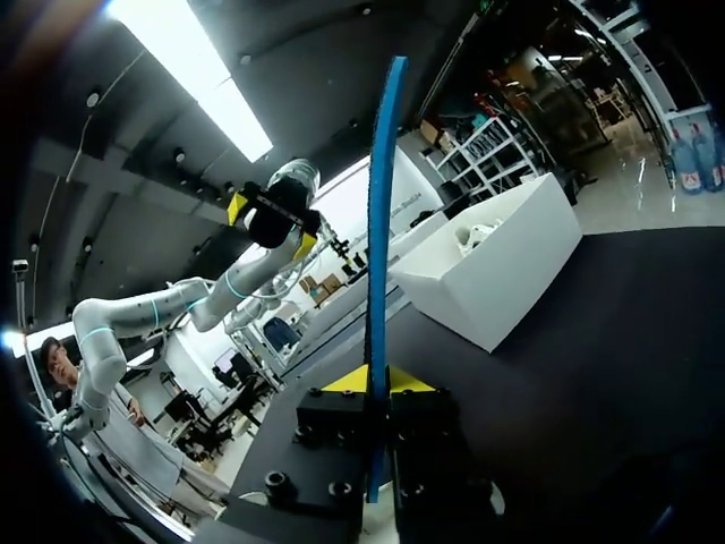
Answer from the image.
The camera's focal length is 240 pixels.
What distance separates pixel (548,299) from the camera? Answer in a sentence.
The camera is separated from pixel (548,299) by 11.7 inches.
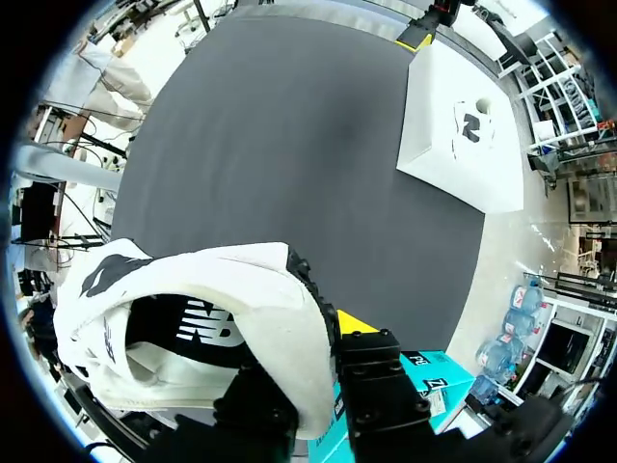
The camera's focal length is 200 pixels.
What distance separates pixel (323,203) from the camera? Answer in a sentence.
The camera is separated from pixel (323,203) by 14.9 inches.
